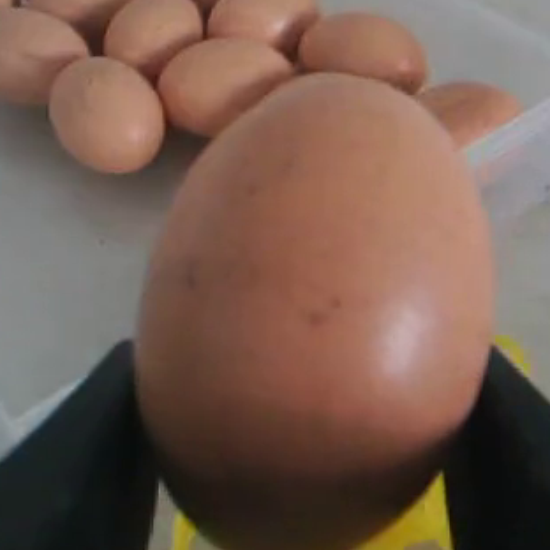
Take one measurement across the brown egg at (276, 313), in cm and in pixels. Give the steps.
Physical size ≈ 4.0 cm
Endpoints: (146, 287), (486, 355)
Size in pixels = √((486 − 146)² + (355 − 287)²) = 347 px
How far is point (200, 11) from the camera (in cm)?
40.8
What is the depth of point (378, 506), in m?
0.08
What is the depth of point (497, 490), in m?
0.10
